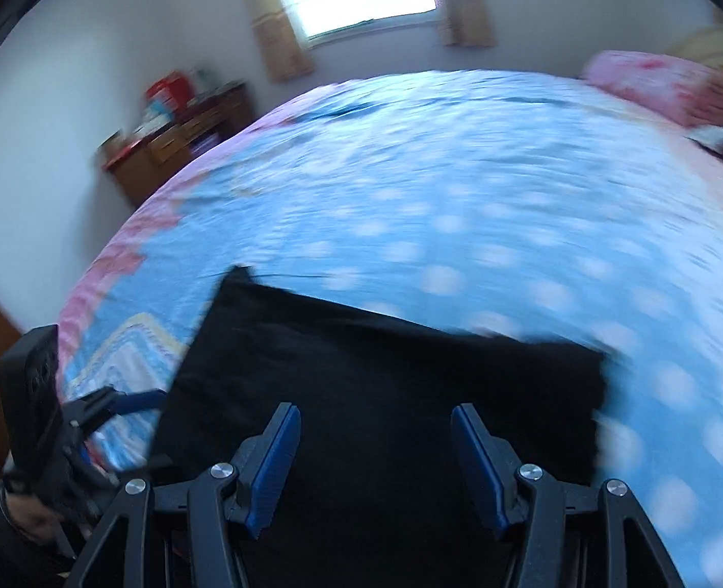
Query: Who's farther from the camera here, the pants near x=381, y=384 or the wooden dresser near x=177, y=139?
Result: the wooden dresser
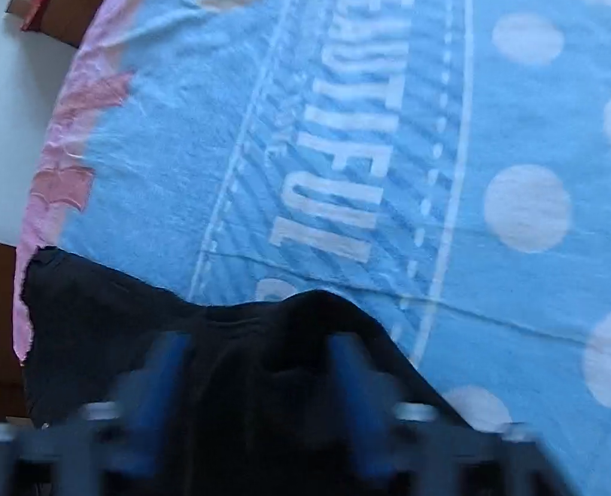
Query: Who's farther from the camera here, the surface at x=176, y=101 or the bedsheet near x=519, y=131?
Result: the surface at x=176, y=101
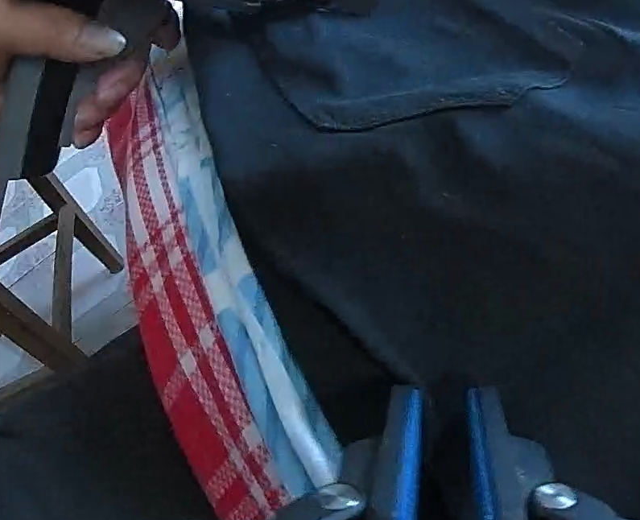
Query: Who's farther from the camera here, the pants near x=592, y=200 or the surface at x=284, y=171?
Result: the surface at x=284, y=171
